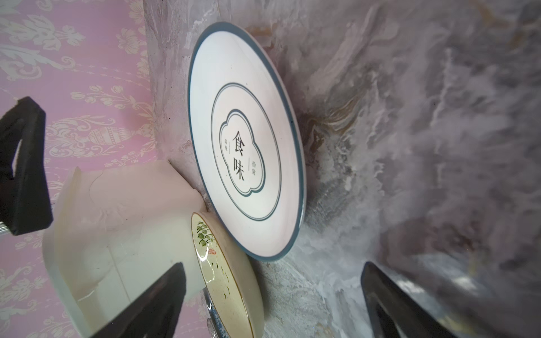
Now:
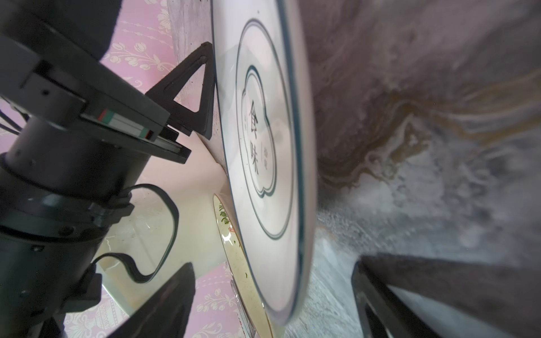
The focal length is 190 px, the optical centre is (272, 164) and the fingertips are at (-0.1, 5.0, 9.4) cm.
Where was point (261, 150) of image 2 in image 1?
[248, 163]
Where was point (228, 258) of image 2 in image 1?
[206, 280]
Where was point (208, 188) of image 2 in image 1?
[185, 211]
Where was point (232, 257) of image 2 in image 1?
[209, 279]
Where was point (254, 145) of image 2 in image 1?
[238, 160]
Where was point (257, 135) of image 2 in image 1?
[243, 153]
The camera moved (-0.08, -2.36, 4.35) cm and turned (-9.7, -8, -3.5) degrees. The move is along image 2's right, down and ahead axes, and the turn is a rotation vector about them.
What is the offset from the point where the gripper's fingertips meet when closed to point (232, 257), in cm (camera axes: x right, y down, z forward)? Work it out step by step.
Match in image 1: (209, 279)
Lens distortion: small
Without the rotation = (209, 279) rotated by (9.7, 8, 3.5) degrees = (236, 233)
Shift in y = 233 − 257 = -24 px
Pixels from centre = 233 − 164 = 69 px
Depth = (focal length × move down − pixels from centre × move ahead) / shift = (190 × (-2.36) − 69 × 4.35) / (-24) = (-448.4 − 300.15) / (-24) = -748.55 / (-24) = 31.2 cm
Right of the camera ≈ -6.6 cm
Down from the camera ≈ 14.2 cm
From the fingertips = (right, down, depth) − fingertips = (-6.6, 14.2, 31.2) − (-0.1, 5.0, 9.4) = (-6.5, 9.2, 21.8) cm
Would the fingertips close on that exact spot? no
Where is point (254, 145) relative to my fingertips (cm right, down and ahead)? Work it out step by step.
Match in image 1: (238, 160)
Lens distortion: small
Without the rotation = (238, 160) rotated by (9.7, 8, 3.5) degrees = (266, 126)
Shift in y = 126 − 145 = -19 px
Pixels from centre = 126 − 164 = -38 px
Depth = (focal length × move down − pixels from centre × move ahead) / shift = (190 × (-2.36) − (-38) × 4.35) / (-19) = (-448.4 − (-165.3)) / (-19) = -283.1 / (-19) = 14.9 cm
Right of the camera = (x − centre x) × depth / focal length = (254 − 272) × 14.9 / 190 = -1.4 cm
Down from the camera = (y − centre y) × depth / focal length = (145 − 164) × 14.9 / 190 = -1.5 cm
From the fingertips = (right, down, depth) − fingertips = (-1.4, -1.5, 14.9) − (-0.1, 5.0, 9.4) = (-1.3, -6.5, 5.5) cm
Would the fingertips close on that exact spot? no
